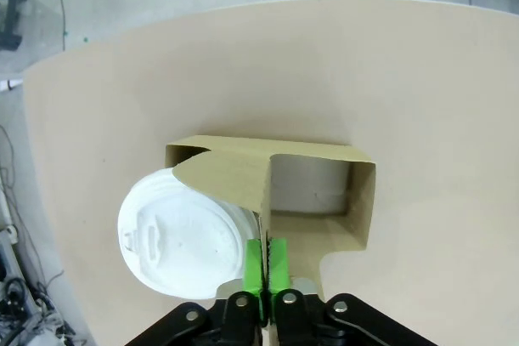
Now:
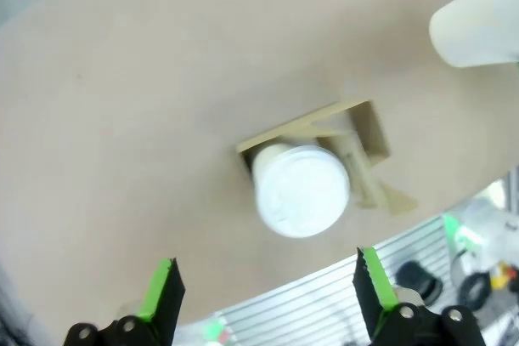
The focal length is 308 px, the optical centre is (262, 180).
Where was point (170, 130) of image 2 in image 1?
[349, 258]
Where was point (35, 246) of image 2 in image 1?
[135, 315]
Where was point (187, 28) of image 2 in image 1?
[407, 148]
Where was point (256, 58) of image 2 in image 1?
[458, 204]
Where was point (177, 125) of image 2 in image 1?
[358, 255]
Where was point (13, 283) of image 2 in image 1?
[91, 332]
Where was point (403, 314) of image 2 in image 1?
on the gripper
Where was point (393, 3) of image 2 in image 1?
out of view
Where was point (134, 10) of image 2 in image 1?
[352, 97]
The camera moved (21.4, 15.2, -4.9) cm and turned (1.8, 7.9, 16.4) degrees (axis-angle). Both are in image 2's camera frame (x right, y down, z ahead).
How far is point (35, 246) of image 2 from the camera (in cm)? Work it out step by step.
In image 1: (135, 315)
Lens distortion: too large to triangulate
Depth by eye ~ 41.8 cm
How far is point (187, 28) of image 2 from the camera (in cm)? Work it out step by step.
In image 1: (407, 148)
Lens distortion: too large to triangulate
Depth by eye ~ 39.8 cm
